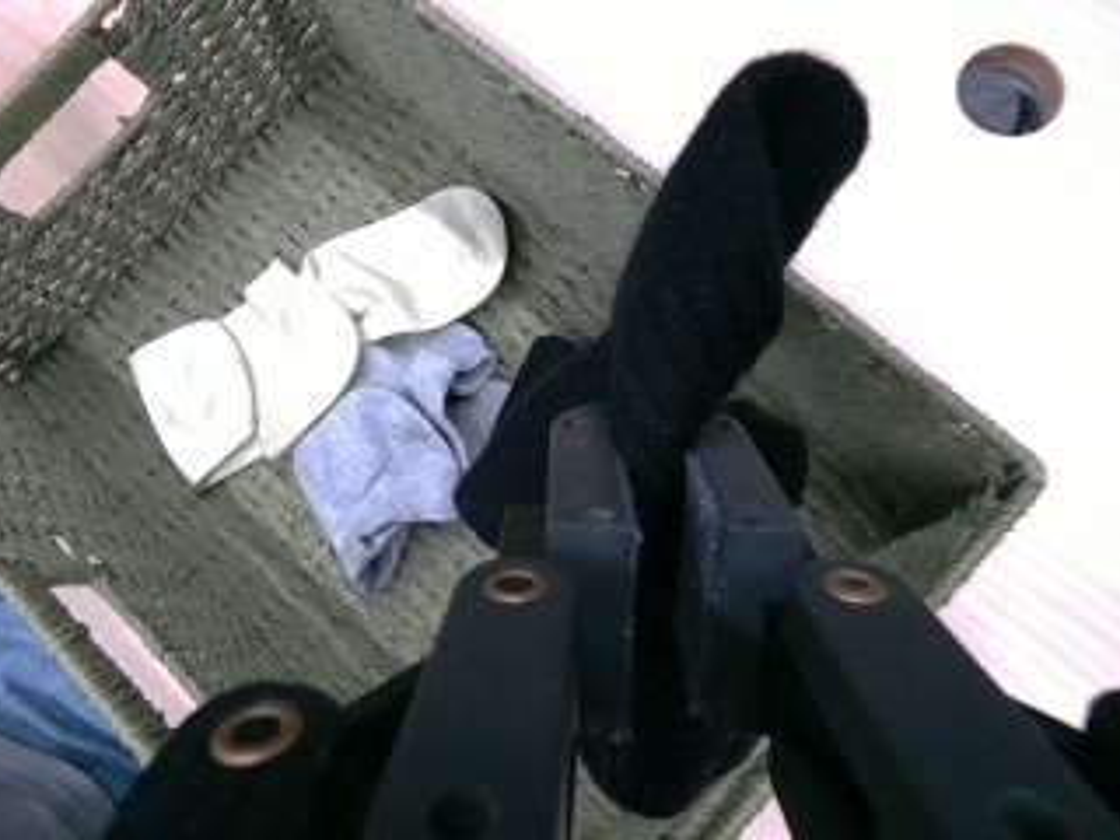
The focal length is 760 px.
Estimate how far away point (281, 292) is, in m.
0.379
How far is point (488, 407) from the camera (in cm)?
35.8
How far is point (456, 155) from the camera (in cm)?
39.2
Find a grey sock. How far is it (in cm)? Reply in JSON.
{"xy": [386, 453], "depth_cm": 34.2}
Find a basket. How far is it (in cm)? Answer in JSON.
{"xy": [330, 106], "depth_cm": 40.4}
